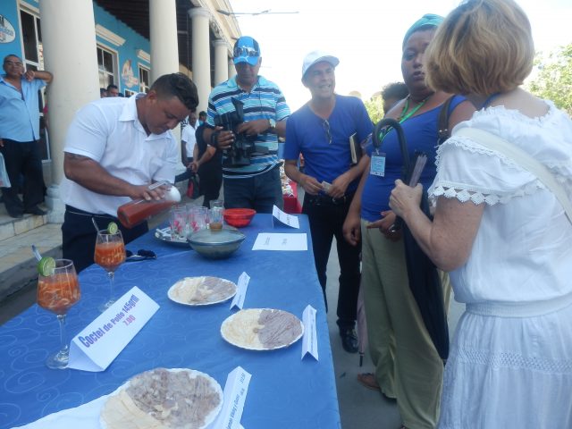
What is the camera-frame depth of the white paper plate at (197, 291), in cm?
134.6
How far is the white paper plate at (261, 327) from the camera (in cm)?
110.0
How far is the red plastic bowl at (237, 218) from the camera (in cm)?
228.7
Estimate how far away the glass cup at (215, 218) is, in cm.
202.1
